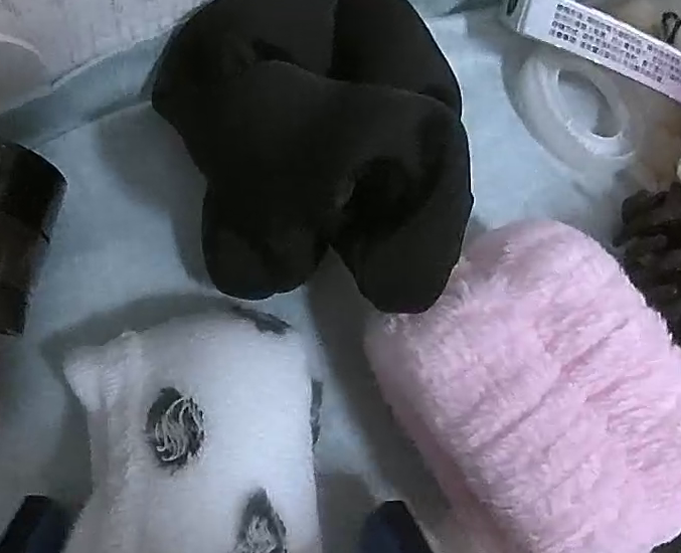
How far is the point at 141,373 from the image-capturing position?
9.4 centimetres

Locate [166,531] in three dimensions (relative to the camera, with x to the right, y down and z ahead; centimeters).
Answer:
(-2.6, 3.8, 8.5)

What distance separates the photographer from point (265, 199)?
109 mm

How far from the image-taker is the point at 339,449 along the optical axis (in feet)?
0.371

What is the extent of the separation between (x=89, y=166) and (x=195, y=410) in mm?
59

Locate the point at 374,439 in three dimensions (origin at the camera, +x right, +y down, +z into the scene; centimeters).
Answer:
(0.7, 3.1, 11.5)

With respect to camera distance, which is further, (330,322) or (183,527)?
(330,322)

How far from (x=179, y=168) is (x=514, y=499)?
0.089 metres

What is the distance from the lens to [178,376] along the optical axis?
0.094 m

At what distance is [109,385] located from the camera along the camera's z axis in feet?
0.309

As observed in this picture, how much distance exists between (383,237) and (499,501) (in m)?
0.049

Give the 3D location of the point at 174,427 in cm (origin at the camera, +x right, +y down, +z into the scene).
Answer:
(-2.5, 2.3, 9.1)

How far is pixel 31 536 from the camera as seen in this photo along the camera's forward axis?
0.080m

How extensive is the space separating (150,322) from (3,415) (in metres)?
0.033

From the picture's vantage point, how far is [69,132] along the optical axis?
121mm

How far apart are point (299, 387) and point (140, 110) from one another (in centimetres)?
6.8

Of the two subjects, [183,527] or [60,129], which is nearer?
[183,527]

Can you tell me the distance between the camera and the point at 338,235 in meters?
0.113

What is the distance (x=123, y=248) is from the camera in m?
0.113

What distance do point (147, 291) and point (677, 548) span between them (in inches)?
4.91
